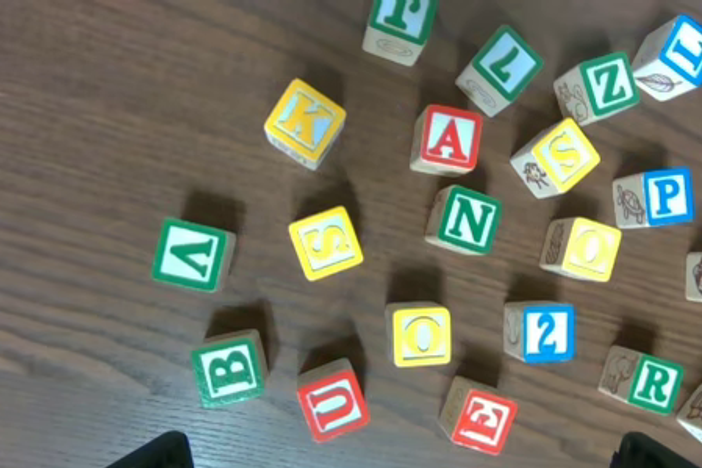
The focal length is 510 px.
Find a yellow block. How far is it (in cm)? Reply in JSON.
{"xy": [324, 237], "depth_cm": 25.2}
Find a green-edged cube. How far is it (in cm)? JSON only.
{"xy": [196, 248], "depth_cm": 24.1}
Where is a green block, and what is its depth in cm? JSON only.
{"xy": [230, 362], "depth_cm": 24.7}
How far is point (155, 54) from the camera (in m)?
0.261
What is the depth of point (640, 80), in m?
0.302
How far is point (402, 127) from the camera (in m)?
0.285
